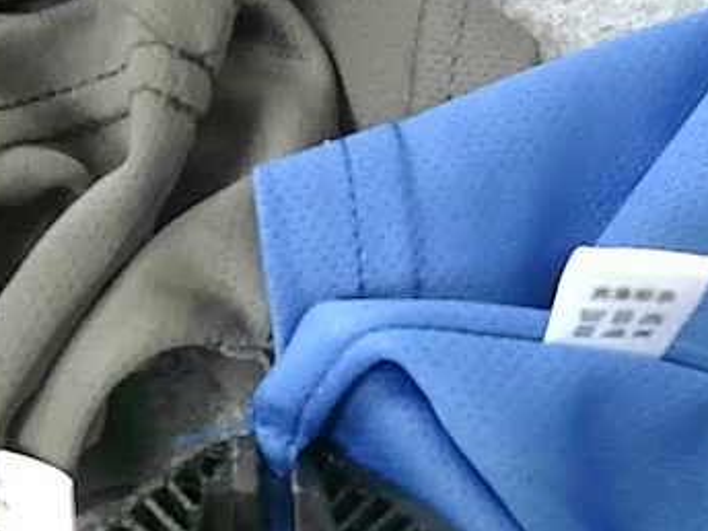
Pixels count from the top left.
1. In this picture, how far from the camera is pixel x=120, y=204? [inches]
4.5
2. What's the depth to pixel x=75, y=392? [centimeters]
11.2
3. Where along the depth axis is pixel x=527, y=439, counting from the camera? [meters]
0.106
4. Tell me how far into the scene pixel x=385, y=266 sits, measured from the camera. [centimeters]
11.1
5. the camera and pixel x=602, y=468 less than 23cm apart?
Yes.
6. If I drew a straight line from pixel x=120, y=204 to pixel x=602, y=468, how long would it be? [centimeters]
6.5
